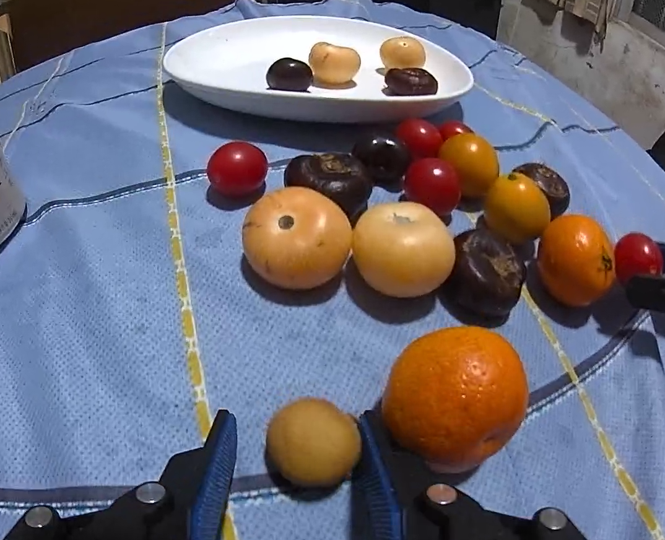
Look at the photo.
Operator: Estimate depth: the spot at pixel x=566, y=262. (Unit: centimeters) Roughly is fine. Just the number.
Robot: 15
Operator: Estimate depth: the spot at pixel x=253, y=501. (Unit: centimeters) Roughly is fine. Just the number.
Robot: 10
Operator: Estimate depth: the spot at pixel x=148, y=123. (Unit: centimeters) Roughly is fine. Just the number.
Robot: 24
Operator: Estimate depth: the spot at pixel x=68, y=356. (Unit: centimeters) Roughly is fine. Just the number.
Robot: 13
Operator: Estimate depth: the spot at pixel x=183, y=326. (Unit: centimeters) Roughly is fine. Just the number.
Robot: 14
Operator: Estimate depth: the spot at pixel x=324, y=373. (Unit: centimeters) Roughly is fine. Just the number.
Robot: 14
